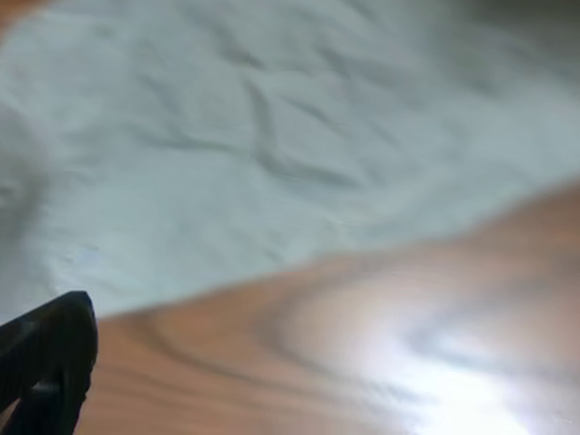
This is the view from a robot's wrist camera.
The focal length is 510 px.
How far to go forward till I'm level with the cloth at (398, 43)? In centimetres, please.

21.8 centimetres

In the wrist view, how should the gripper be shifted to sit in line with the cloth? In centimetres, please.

Right by 2.8 centimetres, then up by 0.6 centimetres

